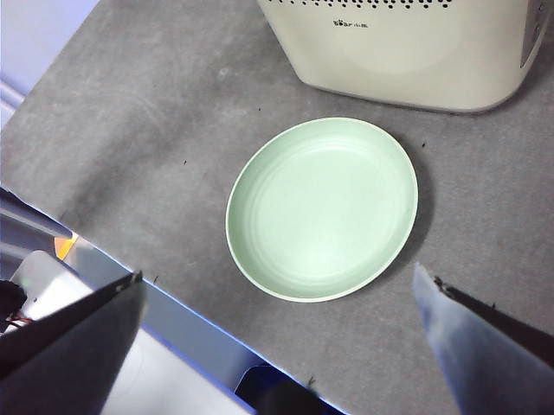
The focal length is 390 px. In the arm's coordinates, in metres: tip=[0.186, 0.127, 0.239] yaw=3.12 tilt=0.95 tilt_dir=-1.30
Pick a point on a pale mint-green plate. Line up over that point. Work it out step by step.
Pale mint-green plate: pixel (260, 217)
Going straight down, the gripper lands at: (384, 371)
Gap right in the image: about -0.112 m
Gap up in the image: about 0.159 m
Image right, in the arm's axes = (cos(yaw), sin(yaw)) = (cos(3.12), sin(3.12)) = (-1.000, 0.022)
Image up, in the arm's axes = (-sin(yaw), cos(yaw)) = (-0.022, -1.000)
Move = gap right * image right + gap up * image up = -0.112 * (-1.000, 0.022) + 0.159 * (-0.022, -1.000) = (0.109, -0.161) m
New position = tip + move = (0.186, 0.127) + (0.109, -0.161) = (0.295, -0.034) m
Distance to move = sqrt(0.109^2 + (-0.161)^2) = 0.194 m
Lined up before the move (within 0.02 m)? 0.194 >= 0.02, so no
